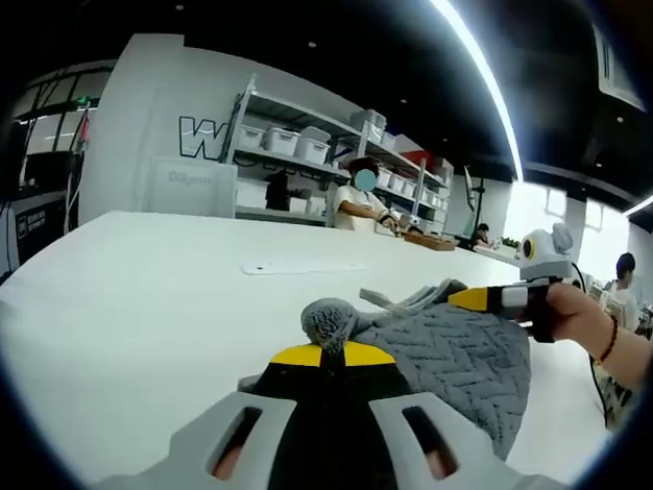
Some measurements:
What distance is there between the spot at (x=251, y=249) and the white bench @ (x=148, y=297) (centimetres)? Looks like 18.7 centimetres.
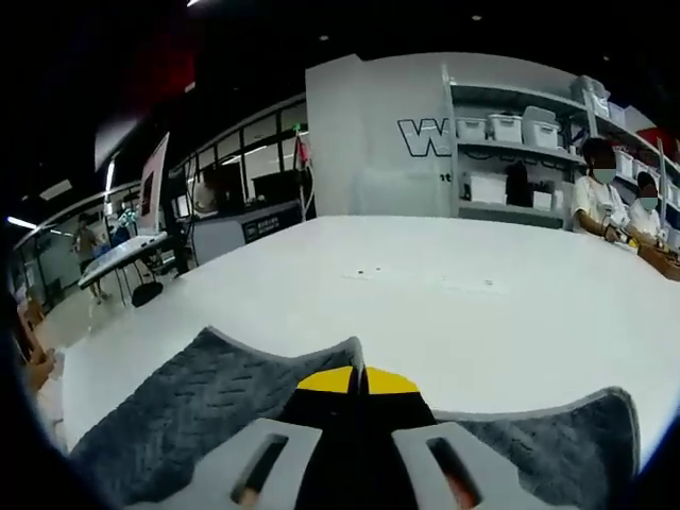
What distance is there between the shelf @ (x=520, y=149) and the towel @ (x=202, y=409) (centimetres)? Looks like 222.6 centimetres.
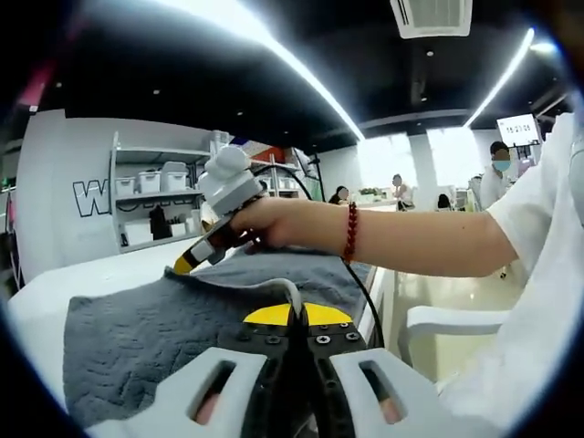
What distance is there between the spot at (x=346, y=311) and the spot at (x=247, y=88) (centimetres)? Looks like 321.1 centimetres.
